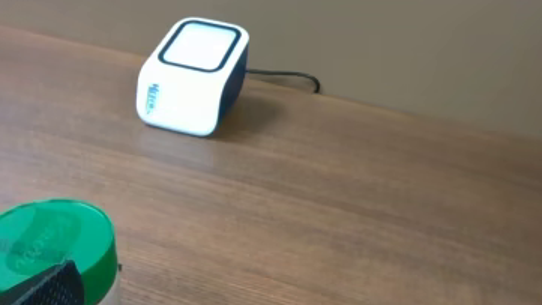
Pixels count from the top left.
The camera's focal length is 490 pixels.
Is the jar located at the right of the gripper, in this picture? (Y/N)

N

How far does the TCP still need to travel forward to reach the level of the jar? Answer in a sentence.

The along-axis distance from the fingertips to the jar works out to 11.8 cm.

